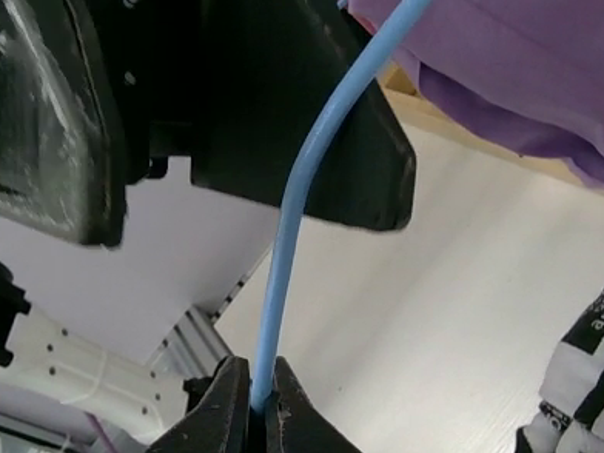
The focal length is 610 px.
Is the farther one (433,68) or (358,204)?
(433,68)

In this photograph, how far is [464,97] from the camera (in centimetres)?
33.5

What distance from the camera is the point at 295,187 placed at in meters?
0.10

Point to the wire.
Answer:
(302, 176)

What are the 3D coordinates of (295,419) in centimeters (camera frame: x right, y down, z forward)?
(-0.1, 3.2, 9.7)

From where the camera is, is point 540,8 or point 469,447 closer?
point 540,8

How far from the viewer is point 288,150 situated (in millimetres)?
116

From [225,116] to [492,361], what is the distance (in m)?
0.48

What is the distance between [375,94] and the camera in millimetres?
98

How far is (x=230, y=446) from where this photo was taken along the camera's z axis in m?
0.09

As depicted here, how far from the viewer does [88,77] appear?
0.07m

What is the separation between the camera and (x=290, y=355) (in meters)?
0.73

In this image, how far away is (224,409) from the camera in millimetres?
101

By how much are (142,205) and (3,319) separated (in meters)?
0.39

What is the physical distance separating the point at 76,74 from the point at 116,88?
0.232 ft

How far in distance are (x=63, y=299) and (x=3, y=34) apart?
0.81 meters

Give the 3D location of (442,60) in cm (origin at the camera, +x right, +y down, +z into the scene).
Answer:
(7.1, -8.3, 31.9)

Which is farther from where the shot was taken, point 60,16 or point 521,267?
point 521,267
